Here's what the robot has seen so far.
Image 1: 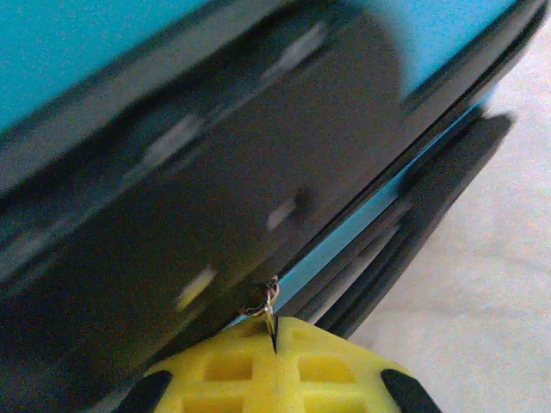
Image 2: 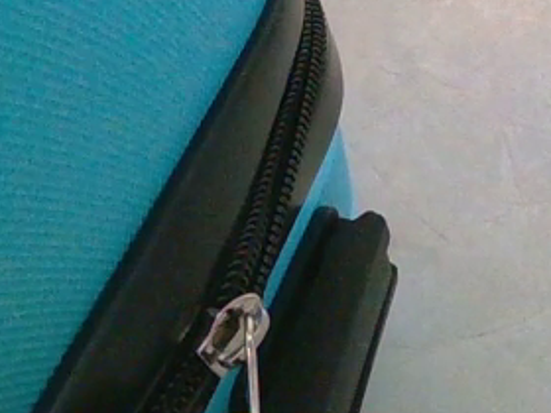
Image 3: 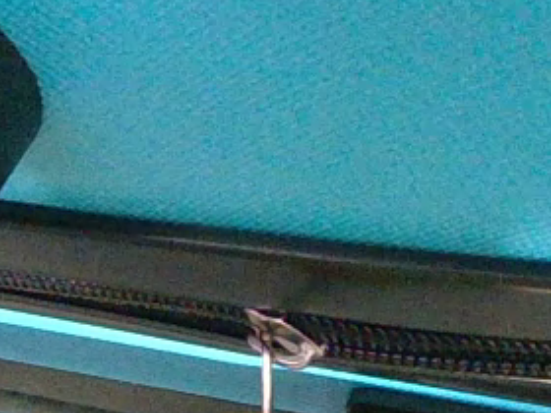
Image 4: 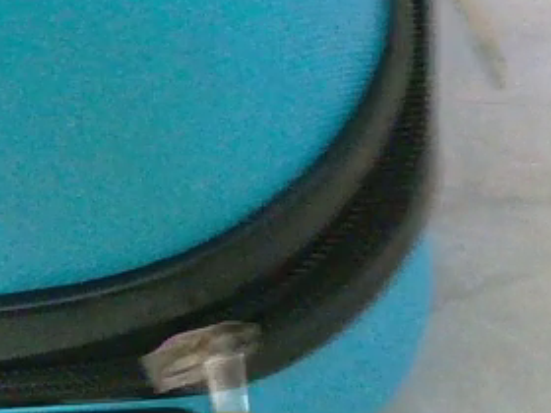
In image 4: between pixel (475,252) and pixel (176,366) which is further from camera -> pixel (475,252)
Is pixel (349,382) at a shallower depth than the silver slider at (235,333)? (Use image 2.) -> no
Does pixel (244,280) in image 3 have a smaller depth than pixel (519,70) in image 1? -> yes
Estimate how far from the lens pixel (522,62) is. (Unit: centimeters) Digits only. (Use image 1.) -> 22.4
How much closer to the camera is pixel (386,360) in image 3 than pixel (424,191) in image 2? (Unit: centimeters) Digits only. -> 14.2
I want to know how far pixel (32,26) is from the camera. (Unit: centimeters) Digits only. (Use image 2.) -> 7.4
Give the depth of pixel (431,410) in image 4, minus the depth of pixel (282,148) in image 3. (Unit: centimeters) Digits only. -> 12.8
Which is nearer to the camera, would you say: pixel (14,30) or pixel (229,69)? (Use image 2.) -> pixel (14,30)
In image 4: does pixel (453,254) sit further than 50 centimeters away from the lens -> no
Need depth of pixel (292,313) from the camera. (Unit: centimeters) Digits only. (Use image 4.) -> 10.8
